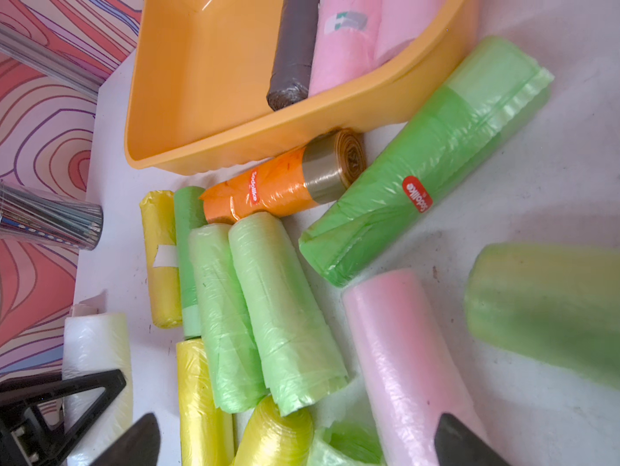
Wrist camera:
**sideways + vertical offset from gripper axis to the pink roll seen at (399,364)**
right by 0.052 m; down by 0.024 m

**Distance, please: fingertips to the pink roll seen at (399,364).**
0.078 m

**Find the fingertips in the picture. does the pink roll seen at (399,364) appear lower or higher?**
higher

